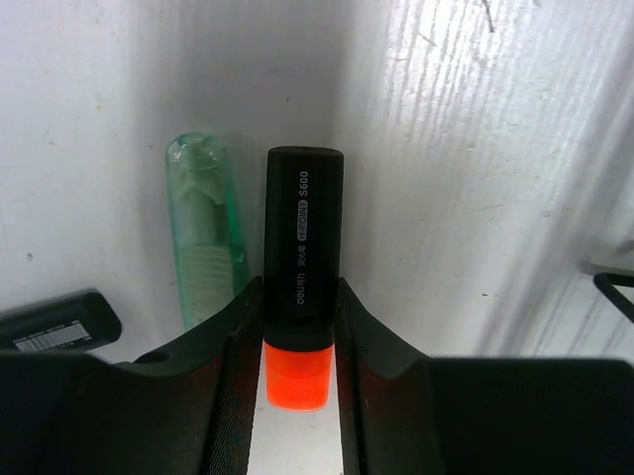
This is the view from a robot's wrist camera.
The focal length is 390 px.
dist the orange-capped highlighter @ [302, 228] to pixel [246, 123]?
38mm

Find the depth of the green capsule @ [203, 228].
131mm

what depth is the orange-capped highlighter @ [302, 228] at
126mm

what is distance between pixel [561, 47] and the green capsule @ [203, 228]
121mm

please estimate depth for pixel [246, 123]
125mm

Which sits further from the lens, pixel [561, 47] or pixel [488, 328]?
pixel [488, 328]

